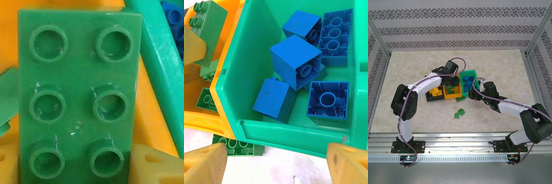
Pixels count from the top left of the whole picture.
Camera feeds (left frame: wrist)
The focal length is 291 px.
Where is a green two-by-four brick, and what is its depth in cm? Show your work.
Pixel: (78, 88)
Endpoints: (19, 118), (133, 118)
Size in the image = 133 - 19 = 114 px
Real size ≈ 3.1 cm
Distance = focal length × real size / size in the image = 291 × 3.1 / 114 = 7.9 cm
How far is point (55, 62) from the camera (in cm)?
7.5
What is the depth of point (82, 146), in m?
0.08
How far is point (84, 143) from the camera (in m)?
0.08
